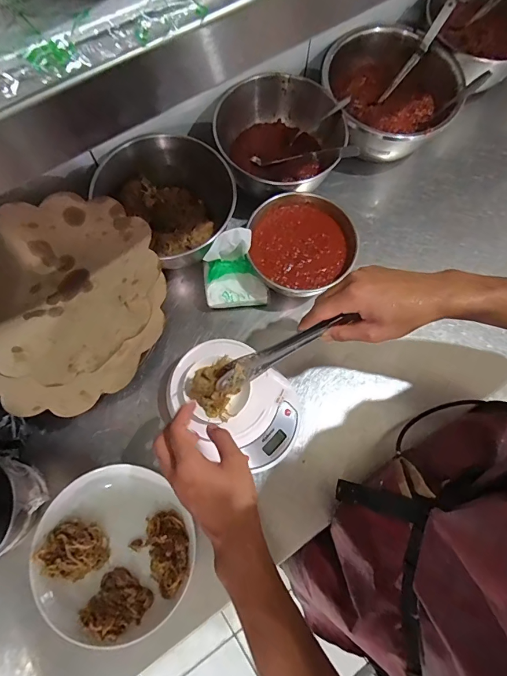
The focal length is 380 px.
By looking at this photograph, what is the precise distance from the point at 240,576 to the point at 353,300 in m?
0.279

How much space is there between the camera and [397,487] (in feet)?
1.380

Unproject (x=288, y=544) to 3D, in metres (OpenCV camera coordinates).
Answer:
(0.072, 0.428, 0.795)

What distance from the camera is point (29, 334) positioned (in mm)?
479

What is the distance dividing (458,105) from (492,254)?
0.250 m

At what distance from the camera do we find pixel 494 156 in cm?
73.3

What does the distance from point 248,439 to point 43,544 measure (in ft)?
0.947

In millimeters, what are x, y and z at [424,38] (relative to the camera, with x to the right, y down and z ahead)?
(298, -522, 670)

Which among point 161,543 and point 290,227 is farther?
point 290,227

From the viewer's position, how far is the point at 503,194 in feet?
2.316

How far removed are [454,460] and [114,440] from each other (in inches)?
18.72

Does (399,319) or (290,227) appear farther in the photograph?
(290,227)

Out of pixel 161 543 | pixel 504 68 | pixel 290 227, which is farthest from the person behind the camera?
pixel 504 68

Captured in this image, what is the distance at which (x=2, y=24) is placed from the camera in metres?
0.199

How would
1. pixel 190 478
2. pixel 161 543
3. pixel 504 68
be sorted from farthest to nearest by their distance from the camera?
pixel 504 68 > pixel 161 543 > pixel 190 478

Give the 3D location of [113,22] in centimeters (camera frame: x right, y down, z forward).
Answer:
(-7.2, -16.3, 19.9)

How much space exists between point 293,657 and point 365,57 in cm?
91.3

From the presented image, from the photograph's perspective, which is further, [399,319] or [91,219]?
[91,219]

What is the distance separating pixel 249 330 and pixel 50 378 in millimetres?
295

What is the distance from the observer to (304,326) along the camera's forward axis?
0.441 metres

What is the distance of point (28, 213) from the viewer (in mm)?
496

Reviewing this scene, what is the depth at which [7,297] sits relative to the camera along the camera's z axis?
0.490 m

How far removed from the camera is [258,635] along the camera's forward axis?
12.78 inches
